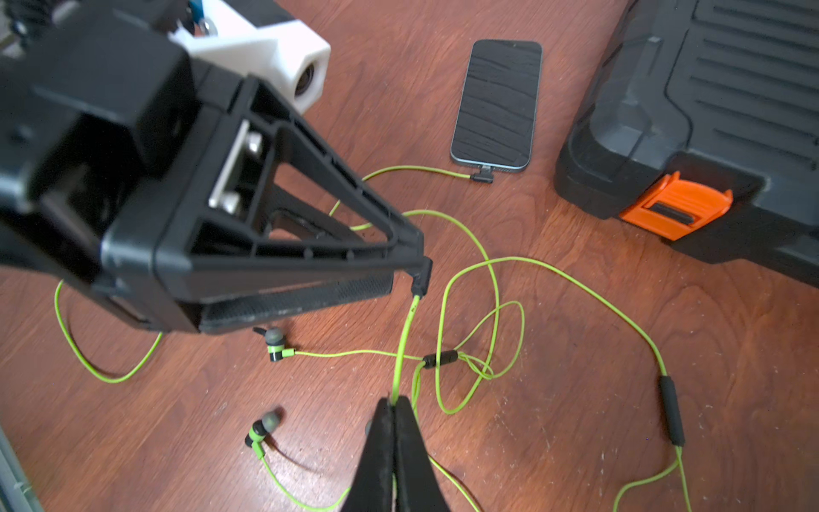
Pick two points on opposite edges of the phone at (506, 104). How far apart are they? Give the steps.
True size ~ 6.9 cm
Edges: (461, 100), (535, 108)
Size in pixels = sqrt((535 - 461)**2 + (108 - 100)**2) = 74 px
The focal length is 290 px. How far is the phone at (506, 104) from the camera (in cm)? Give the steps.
Depth = focal length * true size / size in pixels = 290 * 6.9 / 74 = 27.0 cm
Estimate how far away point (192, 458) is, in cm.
20.4
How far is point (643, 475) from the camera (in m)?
0.174
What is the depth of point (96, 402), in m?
0.224
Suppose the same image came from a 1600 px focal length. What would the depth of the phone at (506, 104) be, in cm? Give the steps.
Depth = focal length * true size / size in pixels = 1600 * 6.9 / 74 = 149.2 cm
